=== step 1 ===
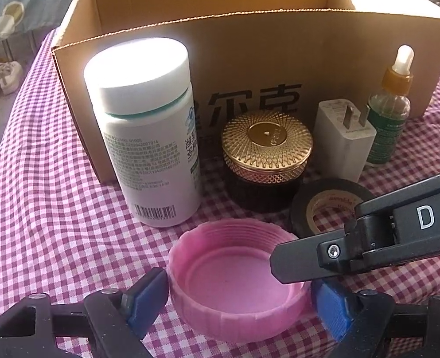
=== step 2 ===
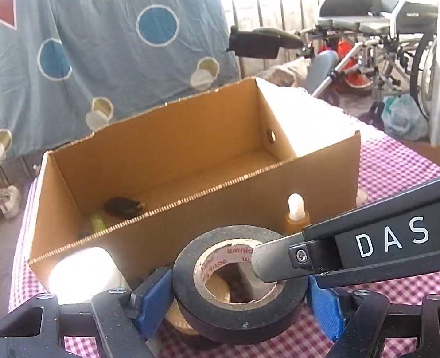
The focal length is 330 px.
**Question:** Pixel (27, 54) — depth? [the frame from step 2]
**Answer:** It's 127.8 cm away.

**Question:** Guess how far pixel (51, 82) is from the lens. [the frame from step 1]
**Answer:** 34.4 cm, roughly.

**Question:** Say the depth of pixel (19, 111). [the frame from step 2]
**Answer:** Its depth is about 137.2 cm.

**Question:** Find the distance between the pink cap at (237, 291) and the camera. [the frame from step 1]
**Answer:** I'd say 14.3 cm.

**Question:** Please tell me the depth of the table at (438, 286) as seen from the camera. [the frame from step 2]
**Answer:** Estimated at 24.5 cm.

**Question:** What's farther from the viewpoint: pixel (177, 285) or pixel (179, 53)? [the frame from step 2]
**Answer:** Pixel (179, 53).

